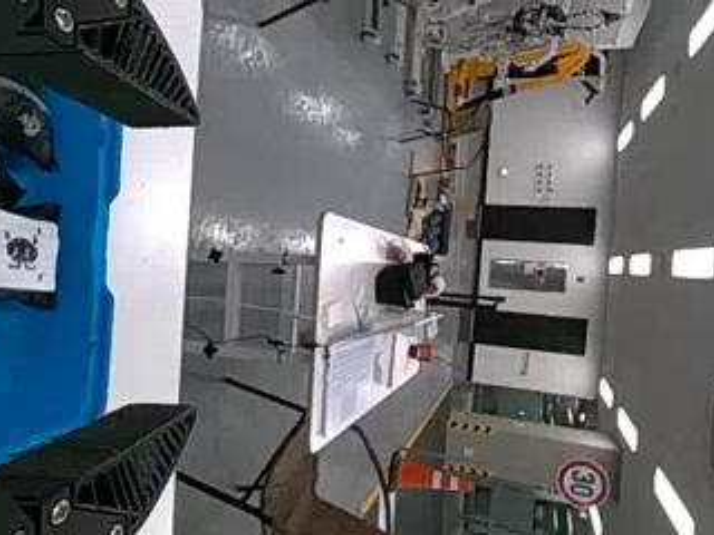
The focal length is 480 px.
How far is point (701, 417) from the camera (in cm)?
420.2
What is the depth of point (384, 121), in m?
3.759
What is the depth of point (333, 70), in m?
2.825
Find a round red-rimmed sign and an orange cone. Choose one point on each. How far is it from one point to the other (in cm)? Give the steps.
Round red-rimmed sign: pixel (583, 482), depth: about 438.6 cm
Orange cone: pixel (418, 475), depth: about 465.2 cm
Difference across the image: about 148.8 cm
Depth difference = 465.2 - 438.6 = 26.6 cm
Total distance = sqrt(difference across the image^2 + depth difference^2) = sqrt(148.8^2 + 26.6^2) = 151.2 cm
